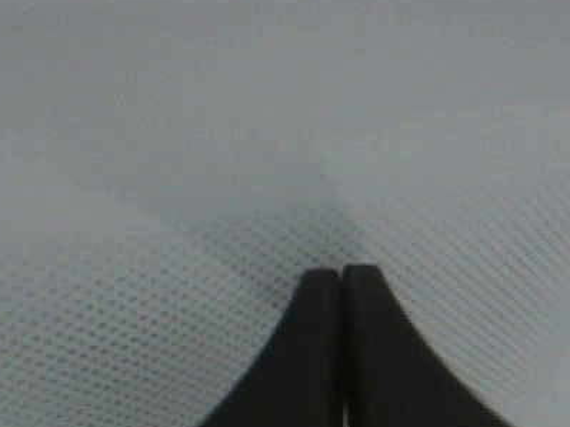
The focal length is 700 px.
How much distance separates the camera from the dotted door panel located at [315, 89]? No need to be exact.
approx. 11 cm

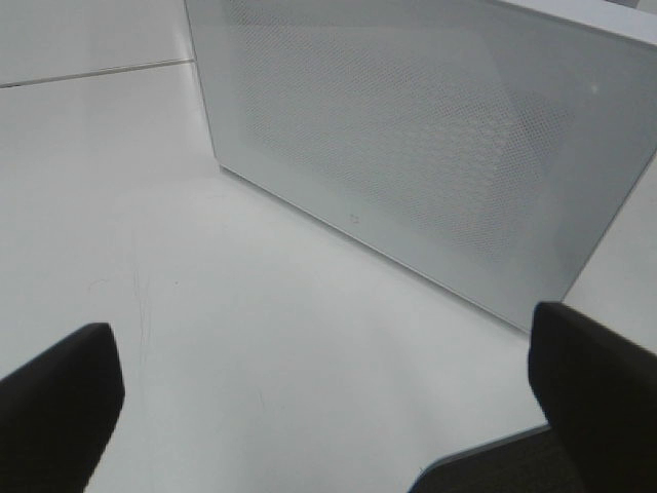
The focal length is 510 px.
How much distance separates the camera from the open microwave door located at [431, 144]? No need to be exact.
approx. 33 cm

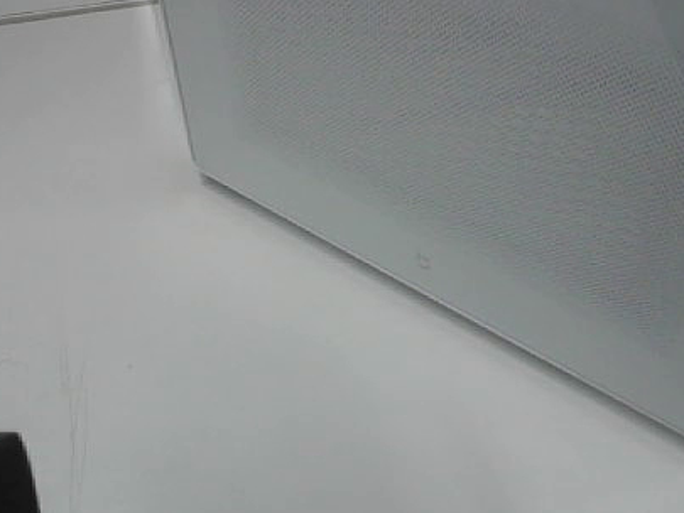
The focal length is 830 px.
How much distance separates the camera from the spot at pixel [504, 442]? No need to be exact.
approx. 40 cm

